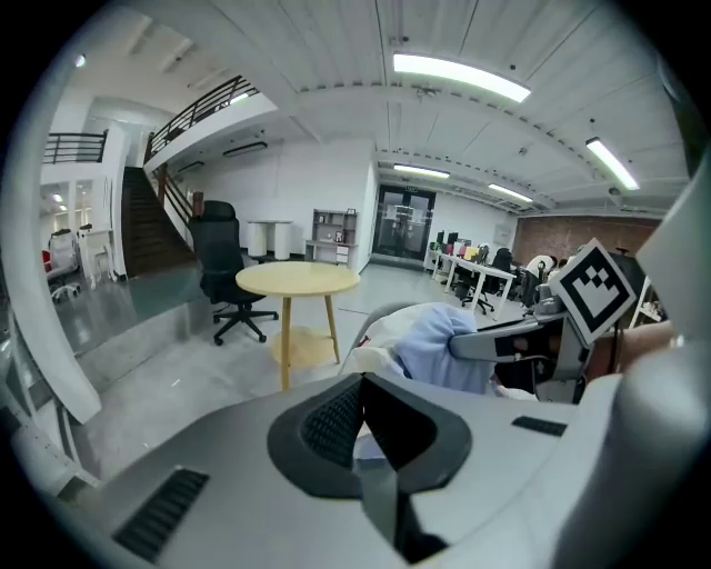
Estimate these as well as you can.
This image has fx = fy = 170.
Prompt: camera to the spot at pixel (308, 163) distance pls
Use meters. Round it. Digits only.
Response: 2.80

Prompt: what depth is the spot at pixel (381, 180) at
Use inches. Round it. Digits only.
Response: 171

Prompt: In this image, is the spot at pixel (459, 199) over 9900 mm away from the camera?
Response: No

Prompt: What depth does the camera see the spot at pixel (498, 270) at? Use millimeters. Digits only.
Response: 2166

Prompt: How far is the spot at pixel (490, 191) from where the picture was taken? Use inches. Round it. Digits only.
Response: 134

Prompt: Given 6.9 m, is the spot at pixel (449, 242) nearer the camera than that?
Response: Yes

